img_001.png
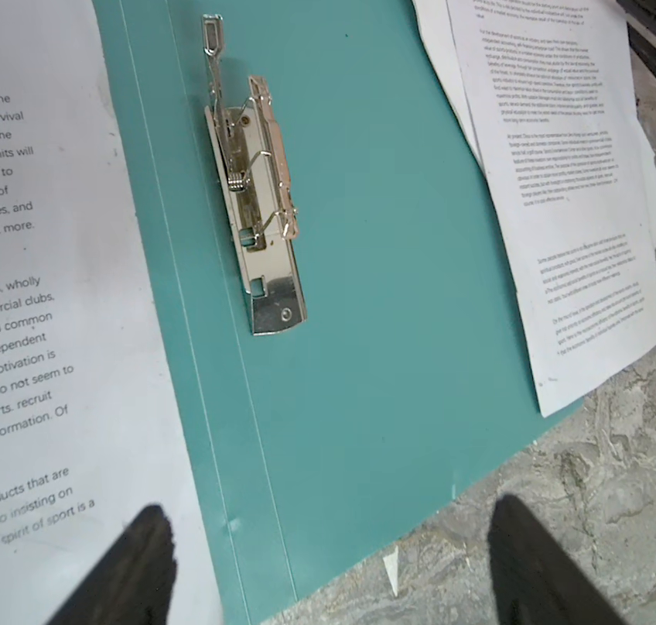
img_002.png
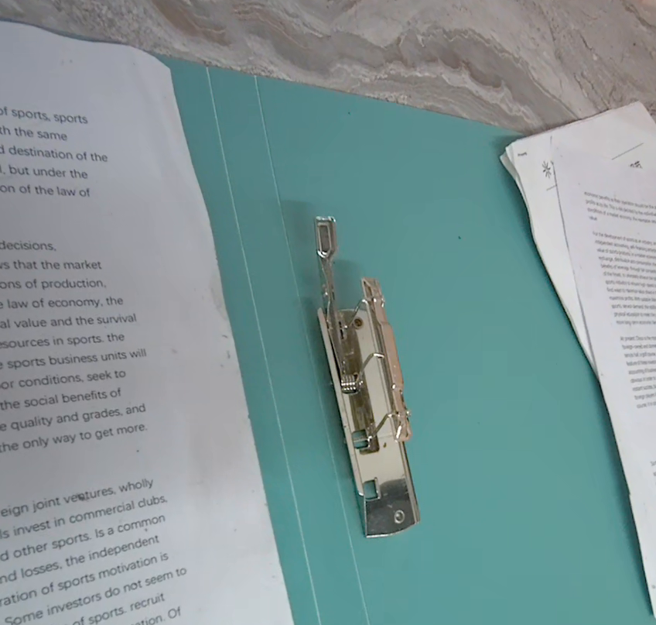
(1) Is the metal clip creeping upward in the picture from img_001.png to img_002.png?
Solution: No.
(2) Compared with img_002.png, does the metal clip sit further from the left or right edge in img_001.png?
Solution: Right.
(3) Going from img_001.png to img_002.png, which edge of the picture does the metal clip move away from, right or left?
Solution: Left.
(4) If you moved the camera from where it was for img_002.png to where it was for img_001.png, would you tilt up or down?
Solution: Down.
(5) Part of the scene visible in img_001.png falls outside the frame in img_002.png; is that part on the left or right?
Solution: Right.
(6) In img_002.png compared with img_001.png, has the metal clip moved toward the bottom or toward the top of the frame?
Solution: Toward the bottom.
